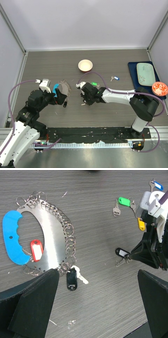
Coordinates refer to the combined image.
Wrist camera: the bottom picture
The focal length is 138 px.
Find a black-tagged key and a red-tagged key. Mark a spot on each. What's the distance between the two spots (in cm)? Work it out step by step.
Black-tagged key: pixel (71, 278), depth ≈ 29.7 cm
Red-tagged key: pixel (35, 249), depth ≈ 28.0 cm
Gap in the image plane ≈ 9.4 cm
Depth gap = 29.7 - 28.0 = 1.7 cm
Distance = √(gap in the image plane² + depth gap²) = √(9.4² + 1.7²) = 9.6 cm
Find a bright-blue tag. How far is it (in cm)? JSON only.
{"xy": [12, 236], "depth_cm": 26.9}
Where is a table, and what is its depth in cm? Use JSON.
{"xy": [100, 236], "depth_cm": 35.4}
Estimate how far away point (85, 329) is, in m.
0.287
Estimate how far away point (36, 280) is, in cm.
10.3
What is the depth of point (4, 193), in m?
0.286
